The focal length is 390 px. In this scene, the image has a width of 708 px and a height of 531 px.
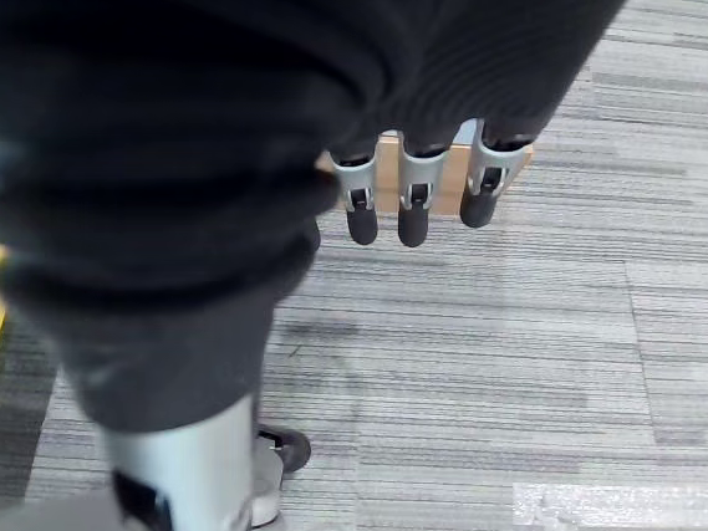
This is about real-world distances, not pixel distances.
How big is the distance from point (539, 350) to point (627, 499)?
247mm

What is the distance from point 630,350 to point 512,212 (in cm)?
30.8

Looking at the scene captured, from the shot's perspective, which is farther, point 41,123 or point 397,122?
point 397,122

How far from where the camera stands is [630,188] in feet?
2.603

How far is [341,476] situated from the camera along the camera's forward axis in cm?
58.4

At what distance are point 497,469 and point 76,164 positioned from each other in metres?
0.690

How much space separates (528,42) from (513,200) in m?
0.759

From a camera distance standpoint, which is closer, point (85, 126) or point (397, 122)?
point (85, 126)

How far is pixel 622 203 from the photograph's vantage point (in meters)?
0.780

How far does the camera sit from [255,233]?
0.063 meters

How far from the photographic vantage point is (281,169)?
6.1cm

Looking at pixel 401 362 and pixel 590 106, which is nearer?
pixel 401 362

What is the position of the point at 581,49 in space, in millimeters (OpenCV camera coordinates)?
(39, -37, 71)

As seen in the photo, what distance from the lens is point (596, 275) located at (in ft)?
2.379

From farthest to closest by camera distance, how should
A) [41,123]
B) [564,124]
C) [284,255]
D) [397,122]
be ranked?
[564,124] > [397,122] > [284,255] > [41,123]

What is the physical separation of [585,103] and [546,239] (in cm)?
34.0

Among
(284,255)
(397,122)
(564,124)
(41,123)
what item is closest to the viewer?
(41,123)

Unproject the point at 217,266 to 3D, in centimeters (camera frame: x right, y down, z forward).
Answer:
(-2.3, 0.0, 6.5)

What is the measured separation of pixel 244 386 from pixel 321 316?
22.79 inches

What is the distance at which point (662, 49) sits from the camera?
928mm

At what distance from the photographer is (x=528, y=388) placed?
0.648 metres

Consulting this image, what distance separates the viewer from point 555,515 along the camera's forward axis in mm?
585

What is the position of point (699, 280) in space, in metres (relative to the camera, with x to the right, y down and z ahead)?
(0.625, 0.028, 0.732)
